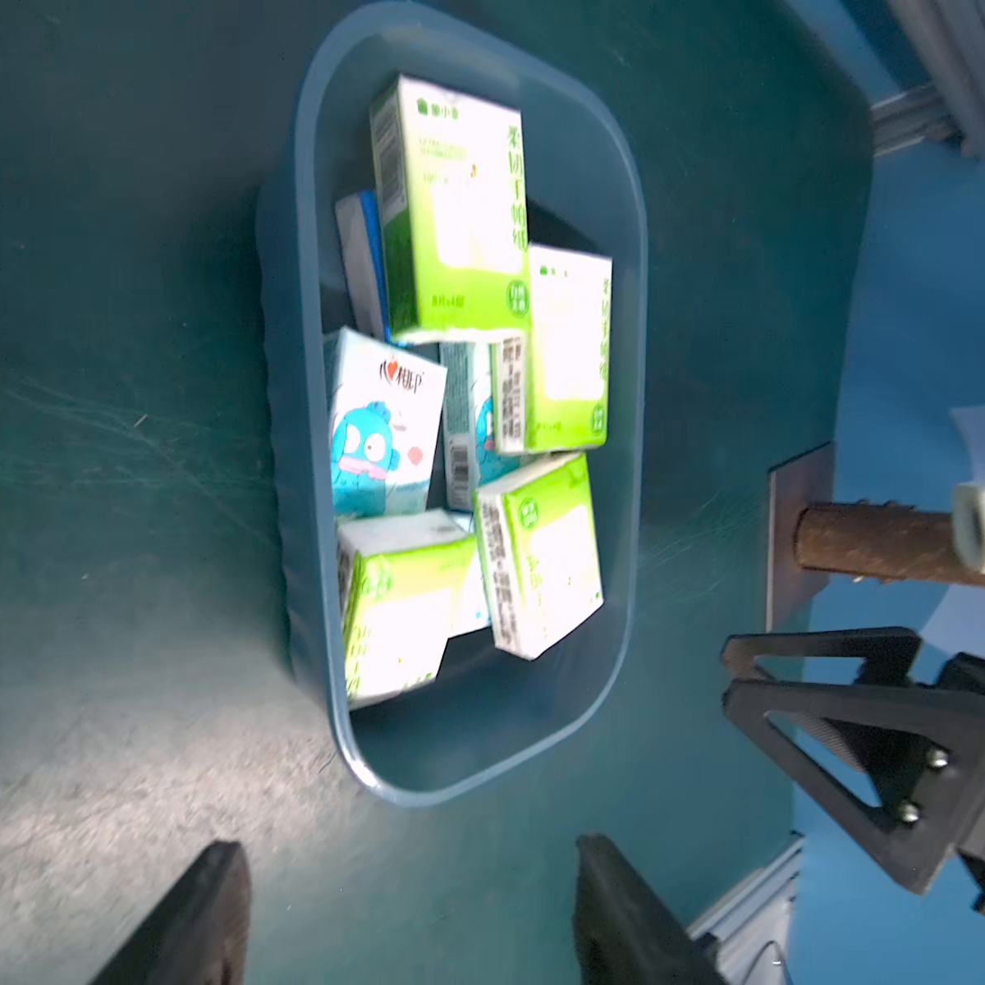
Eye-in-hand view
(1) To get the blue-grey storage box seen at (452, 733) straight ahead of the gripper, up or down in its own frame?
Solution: Move down.
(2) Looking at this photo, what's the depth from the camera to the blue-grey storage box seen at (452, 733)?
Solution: I'd estimate 23.7 cm.
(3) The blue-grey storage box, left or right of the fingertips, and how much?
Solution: It comes to 1.8 cm right.
